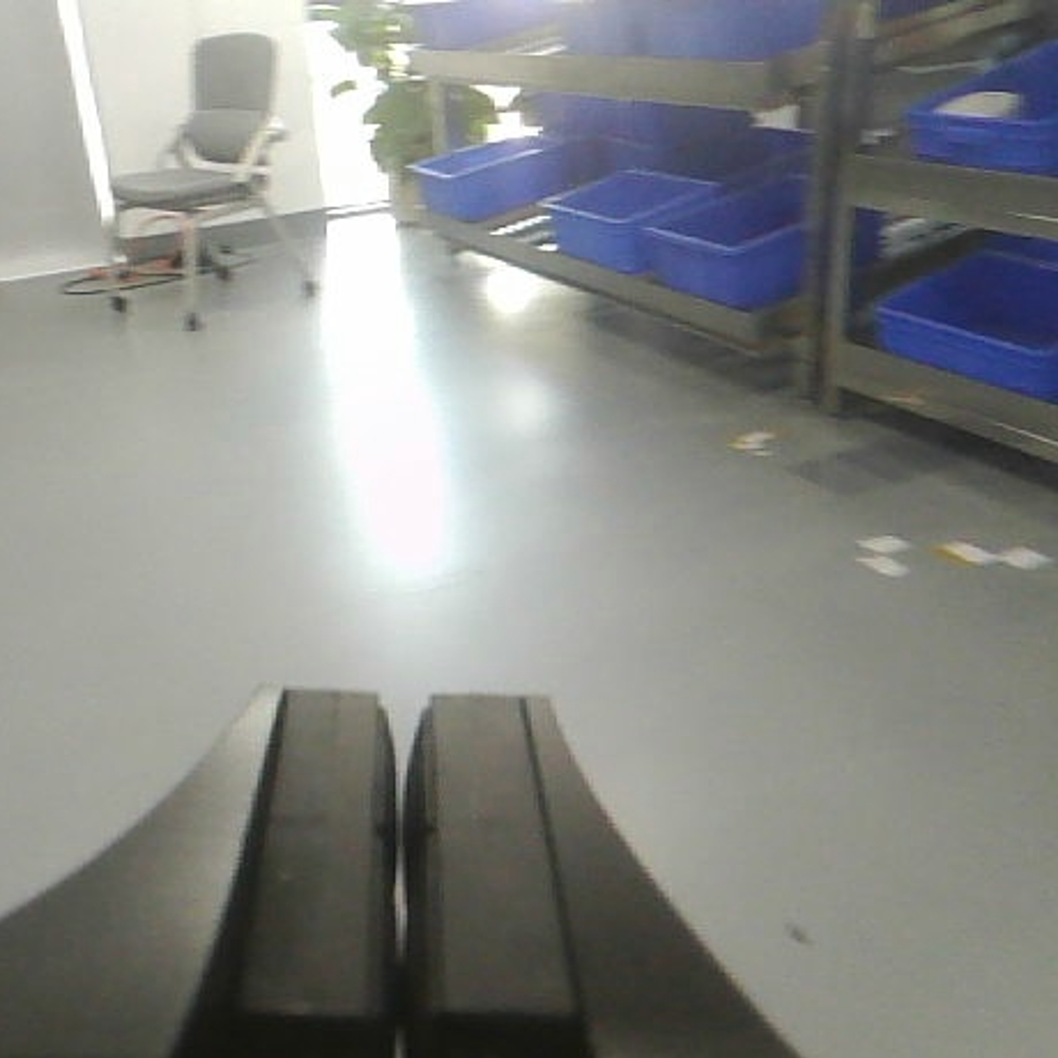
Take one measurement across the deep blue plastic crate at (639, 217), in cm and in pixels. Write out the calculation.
Actual span ≈ 43.6 cm
Edge pixels: (562, 250), (715, 187)
Span in the image = sqrt((715 - 562)^2 + (250 - 187)^2) = 165 px
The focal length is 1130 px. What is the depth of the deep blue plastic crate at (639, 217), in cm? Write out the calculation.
Depth = focal length * actual span / span in the image = 1130 * 43.6 / 165 = 298.6 cm
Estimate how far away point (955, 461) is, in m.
2.342
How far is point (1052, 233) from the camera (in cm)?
200.9
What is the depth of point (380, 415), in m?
2.887
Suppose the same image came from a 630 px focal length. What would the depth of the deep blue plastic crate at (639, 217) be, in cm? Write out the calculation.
Depth = focal length * actual span / span in the image = 630 * 43.6 / 165 = 166.5 cm
